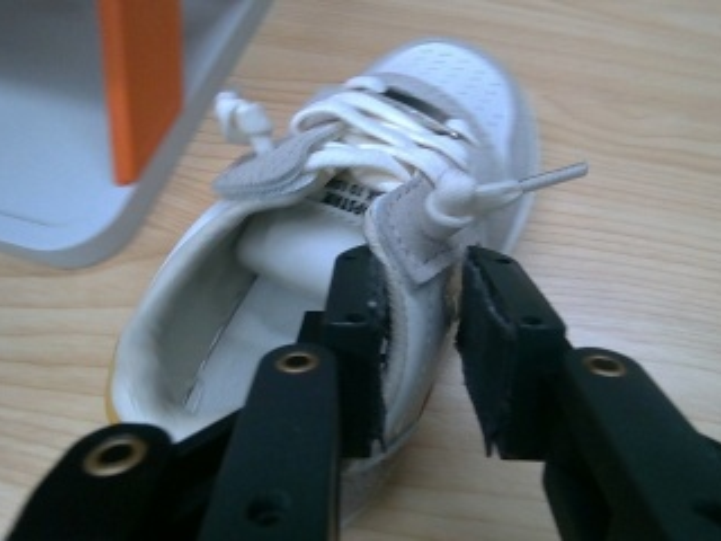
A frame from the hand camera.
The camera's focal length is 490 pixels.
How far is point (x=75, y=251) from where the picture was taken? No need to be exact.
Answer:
I'd say 16 cm.
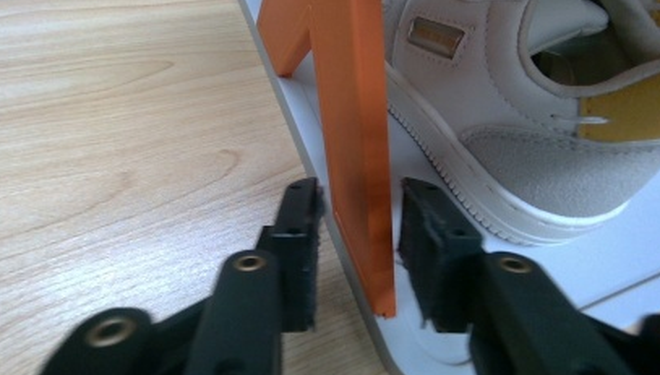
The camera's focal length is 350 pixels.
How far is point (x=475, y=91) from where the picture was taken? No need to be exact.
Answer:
I'd say 12 cm.
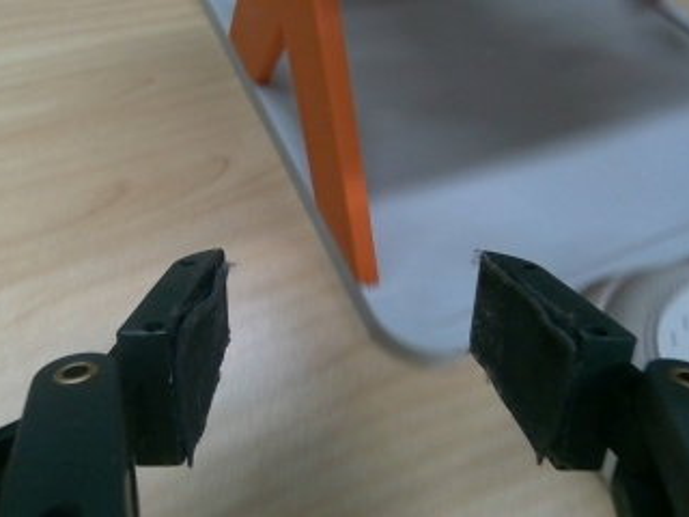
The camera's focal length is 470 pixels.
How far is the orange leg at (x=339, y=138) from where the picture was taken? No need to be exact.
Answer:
I'd say 13 cm.
